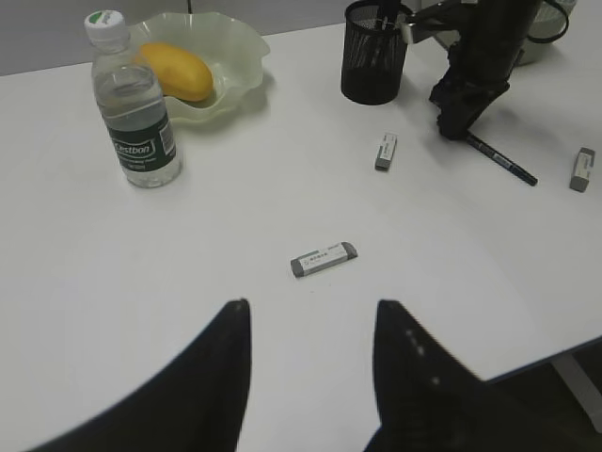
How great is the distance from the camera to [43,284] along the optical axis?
0.409 metres

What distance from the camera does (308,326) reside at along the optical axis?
15.60 inches

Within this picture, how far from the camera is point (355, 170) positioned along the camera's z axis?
536mm

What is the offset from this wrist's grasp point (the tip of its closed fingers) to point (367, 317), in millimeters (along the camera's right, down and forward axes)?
(51, 61, 285)

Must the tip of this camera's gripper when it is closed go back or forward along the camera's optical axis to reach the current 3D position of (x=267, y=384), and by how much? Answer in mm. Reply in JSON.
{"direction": "forward", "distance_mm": 240}

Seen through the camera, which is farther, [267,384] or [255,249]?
[255,249]

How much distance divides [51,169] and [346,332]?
36.3 centimetres

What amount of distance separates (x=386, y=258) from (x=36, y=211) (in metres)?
0.351

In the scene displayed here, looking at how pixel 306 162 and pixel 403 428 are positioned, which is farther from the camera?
pixel 306 162

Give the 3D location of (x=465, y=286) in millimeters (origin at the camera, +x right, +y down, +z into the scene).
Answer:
(148, 71, 433)

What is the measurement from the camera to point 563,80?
0.699m

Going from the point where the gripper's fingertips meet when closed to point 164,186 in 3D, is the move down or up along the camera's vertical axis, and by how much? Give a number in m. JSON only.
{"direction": "up", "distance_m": 0.059}

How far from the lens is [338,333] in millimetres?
394

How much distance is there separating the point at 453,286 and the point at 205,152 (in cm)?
31.2

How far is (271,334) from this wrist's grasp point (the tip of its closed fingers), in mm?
280

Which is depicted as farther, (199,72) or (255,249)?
(199,72)

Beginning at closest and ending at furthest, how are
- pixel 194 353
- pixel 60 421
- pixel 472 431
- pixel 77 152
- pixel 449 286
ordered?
pixel 472 431, pixel 194 353, pixel 60 421, pixel 449 286, pixel 77 152

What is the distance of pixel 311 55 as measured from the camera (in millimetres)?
713

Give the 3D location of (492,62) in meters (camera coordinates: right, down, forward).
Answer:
(0.190, -0.151, 0.475)

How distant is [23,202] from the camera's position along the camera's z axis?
472mm

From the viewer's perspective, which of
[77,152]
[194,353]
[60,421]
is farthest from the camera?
[77,152]

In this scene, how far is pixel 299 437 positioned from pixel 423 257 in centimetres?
20.6

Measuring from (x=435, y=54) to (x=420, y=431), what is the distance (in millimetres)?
742

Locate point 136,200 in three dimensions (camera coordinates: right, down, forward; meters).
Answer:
(-0.177, -0.012, 0.485)

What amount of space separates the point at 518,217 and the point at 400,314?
44.3 centimetres

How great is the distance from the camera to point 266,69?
0.677 meters

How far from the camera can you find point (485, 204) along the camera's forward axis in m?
0.509
